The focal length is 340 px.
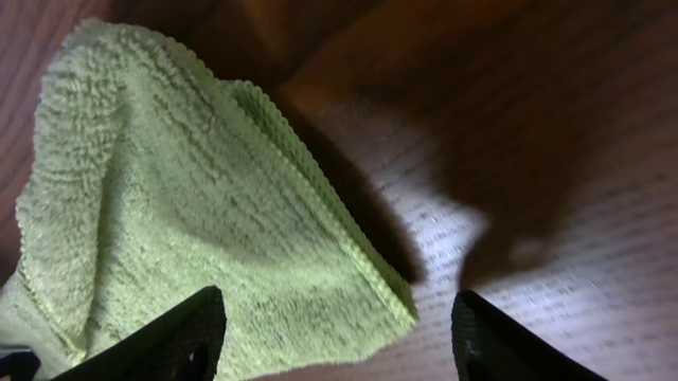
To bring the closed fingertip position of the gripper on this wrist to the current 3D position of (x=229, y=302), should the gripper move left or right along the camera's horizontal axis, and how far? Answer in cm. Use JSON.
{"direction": "left", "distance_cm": 4.0}

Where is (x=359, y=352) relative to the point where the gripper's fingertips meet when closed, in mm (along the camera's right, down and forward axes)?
(8, 18, 16)

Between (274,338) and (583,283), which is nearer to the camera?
(583,283)

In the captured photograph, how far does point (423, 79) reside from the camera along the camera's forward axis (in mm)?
81

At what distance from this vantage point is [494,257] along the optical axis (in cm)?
9.2

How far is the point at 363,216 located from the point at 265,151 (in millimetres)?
34

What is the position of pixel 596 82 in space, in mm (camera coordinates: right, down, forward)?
(53, -22, 69)

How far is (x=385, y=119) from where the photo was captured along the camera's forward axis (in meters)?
0.088

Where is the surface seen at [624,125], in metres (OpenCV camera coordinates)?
(0.059, -0.013, 0.070)

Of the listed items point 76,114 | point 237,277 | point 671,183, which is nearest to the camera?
point 671,183

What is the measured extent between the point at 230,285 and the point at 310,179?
0.183 feet

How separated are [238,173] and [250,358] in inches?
3.43

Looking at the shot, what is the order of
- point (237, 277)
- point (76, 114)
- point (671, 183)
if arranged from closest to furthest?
point (671, 183), point (76, 114), point (237, 277)

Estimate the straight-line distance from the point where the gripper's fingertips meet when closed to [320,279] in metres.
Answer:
0.013

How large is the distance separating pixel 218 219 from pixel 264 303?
0.117ft

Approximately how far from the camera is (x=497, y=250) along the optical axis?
9.1 cm

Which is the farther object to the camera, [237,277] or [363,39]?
[237,277]

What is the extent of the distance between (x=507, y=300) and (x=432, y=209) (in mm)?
34

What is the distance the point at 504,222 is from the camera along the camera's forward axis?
8.7 centimetres

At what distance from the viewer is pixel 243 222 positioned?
10.3 cm

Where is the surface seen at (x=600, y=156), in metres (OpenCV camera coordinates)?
(0.057, -0.007, 0.074)

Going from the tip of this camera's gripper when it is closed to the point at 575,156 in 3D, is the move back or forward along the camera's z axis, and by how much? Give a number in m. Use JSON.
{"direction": "back", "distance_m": 0.019}

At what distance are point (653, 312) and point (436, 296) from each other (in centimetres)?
5.1

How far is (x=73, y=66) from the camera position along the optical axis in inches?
3.38

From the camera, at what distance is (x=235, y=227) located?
105mm

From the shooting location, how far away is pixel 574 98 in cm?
7.1

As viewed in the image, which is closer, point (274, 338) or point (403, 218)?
point (403, 218)
